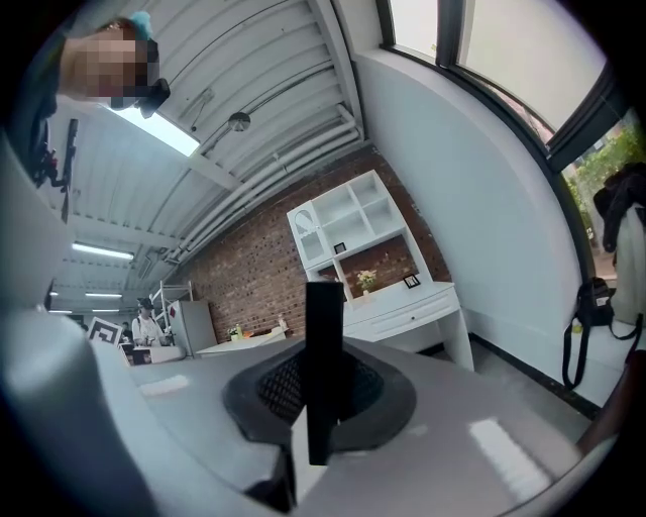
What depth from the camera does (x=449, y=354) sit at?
1.027 m

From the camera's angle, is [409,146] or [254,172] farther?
[254,172]

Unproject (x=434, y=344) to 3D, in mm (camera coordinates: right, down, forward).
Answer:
(1104, 850, 1168)

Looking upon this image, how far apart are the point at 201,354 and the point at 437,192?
3353 mm

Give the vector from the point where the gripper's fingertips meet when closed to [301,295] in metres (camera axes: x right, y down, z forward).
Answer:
(-0.235, 0.383, 1.635)

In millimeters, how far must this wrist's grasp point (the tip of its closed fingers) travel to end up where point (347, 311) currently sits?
1312

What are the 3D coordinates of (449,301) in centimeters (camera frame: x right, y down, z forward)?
(75.6, 25.6, 72.6)

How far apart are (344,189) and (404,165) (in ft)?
2.216

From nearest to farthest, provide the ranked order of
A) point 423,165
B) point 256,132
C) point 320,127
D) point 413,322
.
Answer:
point 413,322, point 423,165, point 256,132, point 320,127

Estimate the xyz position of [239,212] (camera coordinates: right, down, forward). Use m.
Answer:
(-1.230, -0.684, 2.065)

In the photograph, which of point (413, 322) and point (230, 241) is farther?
point (230, 241)

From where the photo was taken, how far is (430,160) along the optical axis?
2.937 feet

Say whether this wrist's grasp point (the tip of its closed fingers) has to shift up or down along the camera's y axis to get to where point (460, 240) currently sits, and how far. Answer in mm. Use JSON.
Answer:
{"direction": "up", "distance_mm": 192}

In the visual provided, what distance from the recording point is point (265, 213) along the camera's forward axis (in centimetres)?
207.9

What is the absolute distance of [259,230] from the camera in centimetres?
206.7

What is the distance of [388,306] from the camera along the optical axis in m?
0.964

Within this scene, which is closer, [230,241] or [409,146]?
[409,146]

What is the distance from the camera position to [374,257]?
152.8cm

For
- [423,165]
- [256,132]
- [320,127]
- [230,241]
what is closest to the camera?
[423,165]

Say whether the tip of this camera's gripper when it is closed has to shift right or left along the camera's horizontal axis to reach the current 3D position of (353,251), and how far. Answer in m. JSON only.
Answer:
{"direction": "right", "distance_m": 0.311}

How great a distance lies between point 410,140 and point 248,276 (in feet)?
7.929

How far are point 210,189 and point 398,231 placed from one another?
100.81 inches

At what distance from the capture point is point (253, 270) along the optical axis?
2.011 m

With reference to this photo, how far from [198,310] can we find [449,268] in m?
3.482

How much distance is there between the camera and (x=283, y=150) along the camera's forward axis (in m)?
1.801

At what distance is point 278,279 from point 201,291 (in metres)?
1.828

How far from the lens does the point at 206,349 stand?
1703 millimetres
